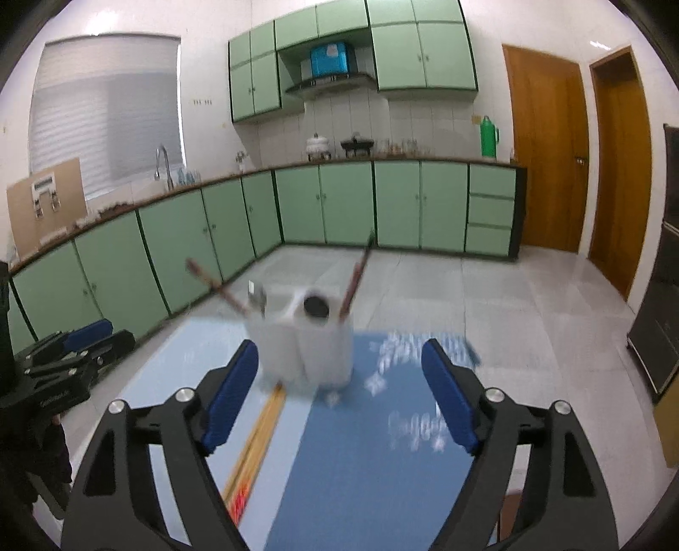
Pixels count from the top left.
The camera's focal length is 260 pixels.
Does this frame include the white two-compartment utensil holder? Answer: yes
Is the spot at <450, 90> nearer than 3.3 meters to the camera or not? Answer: yes
